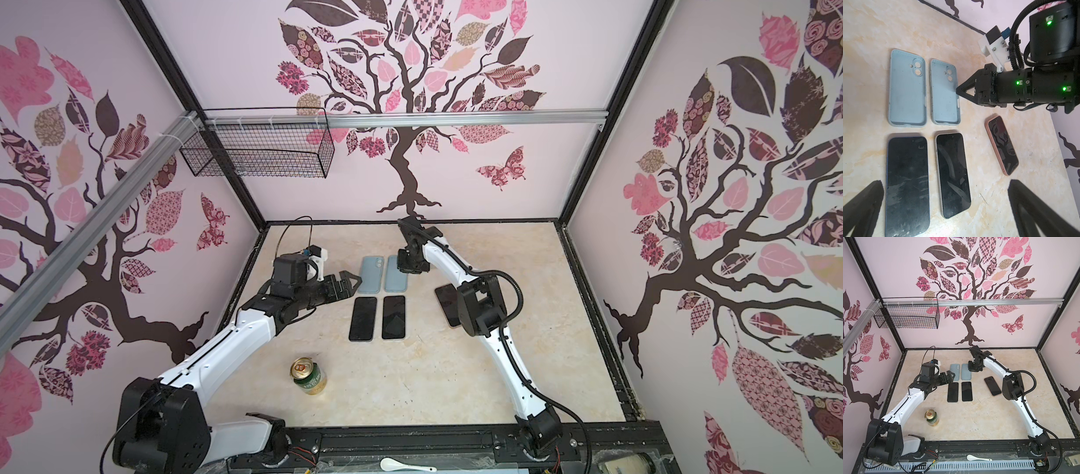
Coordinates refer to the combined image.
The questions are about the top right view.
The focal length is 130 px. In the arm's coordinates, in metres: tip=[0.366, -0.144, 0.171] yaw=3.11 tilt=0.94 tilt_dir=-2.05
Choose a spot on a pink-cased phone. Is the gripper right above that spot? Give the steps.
Pink-cased phone: pixel (1001, 145)
Where the gripper would land: (896, 176)
Error right in the picture ≈ 0.277 m
Error up in the picture ≈ 0.061 m
Picture right, in the arm's axes = (cos(yaw), sin(yaw)) = (cos(3.11), sin(3.11)) = (-1.000, 0.032)
Picture up, in the arm's axes = (-sin(yaw), cos(yaw)) = (-0.032, -1.000)
Move = error right * picture right + error up * picture up = 0.277 * (-1.000, 0.032) + 0.061 * (-0.032, -1.000) = (-0.279, -0.052) m
Target = tip + move = (0.366, -0.144) + (-0.279, -0.052) = (0.087, -0.196) m
Distance to move = sqrt((-0.279)^2 + (-0.052)^2) = 0.284 m
Lined up (within 0.02 m)? 0.284 >= 0.02, so no
